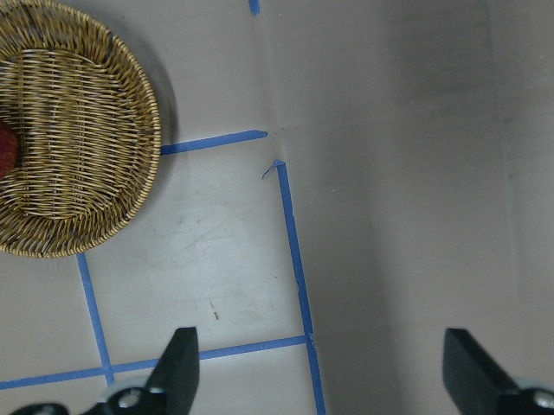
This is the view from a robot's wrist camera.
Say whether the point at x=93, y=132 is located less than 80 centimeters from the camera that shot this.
yes

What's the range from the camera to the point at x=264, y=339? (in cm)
The picture puts the point at x=264, y=339 at a depth of 45.7 centimeters.

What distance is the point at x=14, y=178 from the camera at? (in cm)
From the viewpoint of this photo, the point at x=14, y=178 is 42.0 centimeters away.

